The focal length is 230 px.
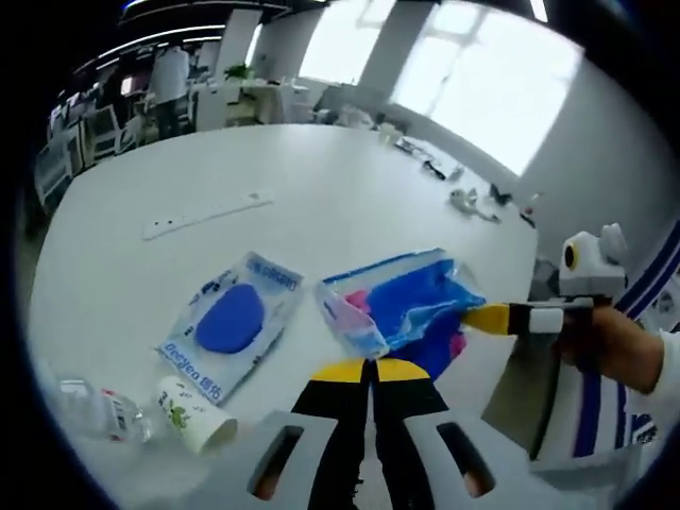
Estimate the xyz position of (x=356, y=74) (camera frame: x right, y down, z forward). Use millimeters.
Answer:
(-82, -2609, 2339)

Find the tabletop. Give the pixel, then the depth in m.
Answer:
(319, 181), 0.573 m

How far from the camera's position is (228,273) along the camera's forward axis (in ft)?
0.964

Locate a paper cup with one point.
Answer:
(193, 412)

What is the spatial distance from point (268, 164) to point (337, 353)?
1.780ft

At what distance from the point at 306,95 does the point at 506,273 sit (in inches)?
126.66

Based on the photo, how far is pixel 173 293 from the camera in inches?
9.47

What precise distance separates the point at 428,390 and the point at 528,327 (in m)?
0.137

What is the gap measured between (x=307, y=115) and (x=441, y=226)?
7.437ft

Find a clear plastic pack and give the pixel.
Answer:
[409, 310]

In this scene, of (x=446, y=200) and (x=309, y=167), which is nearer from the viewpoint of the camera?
(x=309, y=167)

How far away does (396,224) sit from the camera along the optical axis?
1.787 feet

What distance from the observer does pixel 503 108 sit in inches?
56.85

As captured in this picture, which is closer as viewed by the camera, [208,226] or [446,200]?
[208,226]

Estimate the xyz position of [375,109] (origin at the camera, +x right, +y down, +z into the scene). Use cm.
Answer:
(15.1, -172.7, 213.7)

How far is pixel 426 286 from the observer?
0.179 m

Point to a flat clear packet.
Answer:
(228,324)

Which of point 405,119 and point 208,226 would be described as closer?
point 208,226

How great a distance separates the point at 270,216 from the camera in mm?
417

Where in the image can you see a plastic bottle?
[98, 405]

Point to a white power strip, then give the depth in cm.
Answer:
[207,213], 36.5 cm

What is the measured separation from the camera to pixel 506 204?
1.232 metres

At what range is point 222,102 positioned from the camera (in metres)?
1.811
